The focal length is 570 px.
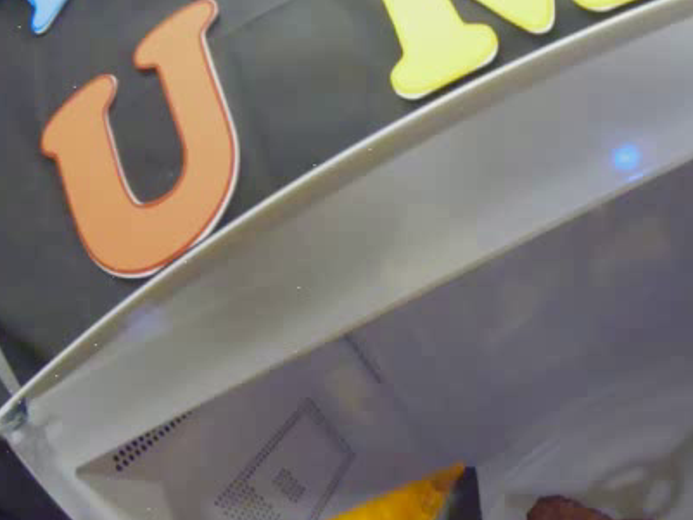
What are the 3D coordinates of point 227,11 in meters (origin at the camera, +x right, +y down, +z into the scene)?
(-0.178, -0.323, 0.601)

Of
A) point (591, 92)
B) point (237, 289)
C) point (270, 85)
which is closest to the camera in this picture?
point (591, 92)

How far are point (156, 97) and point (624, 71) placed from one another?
655 mm

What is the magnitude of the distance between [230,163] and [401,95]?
20.6 cm

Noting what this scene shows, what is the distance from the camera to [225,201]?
1.995 feet

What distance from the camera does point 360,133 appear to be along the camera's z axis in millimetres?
564

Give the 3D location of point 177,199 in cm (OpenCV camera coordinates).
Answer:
(-20.7, -7.5, 62.7)

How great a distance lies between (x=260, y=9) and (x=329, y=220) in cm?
59.7

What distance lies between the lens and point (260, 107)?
1.951ft

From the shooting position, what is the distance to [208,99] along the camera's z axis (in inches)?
23.96

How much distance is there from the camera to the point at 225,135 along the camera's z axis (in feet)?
1.983

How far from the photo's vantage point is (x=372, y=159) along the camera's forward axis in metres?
0.092

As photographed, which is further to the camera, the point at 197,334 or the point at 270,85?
the point at 270,85

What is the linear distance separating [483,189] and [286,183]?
51.6 cm

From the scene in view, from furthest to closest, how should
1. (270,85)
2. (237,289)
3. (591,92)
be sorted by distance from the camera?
(270,85) → (237,289) → (591,92)

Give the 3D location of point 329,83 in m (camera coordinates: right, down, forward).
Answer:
(-0.031, -0.208, 0.572)

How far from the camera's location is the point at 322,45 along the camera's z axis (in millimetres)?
572

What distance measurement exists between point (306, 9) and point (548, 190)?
0.586m

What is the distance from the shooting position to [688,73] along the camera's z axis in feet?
0.233

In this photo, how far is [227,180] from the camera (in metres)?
0.607

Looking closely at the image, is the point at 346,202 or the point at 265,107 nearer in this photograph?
the point at 346,202

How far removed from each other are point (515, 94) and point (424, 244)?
0.105ft
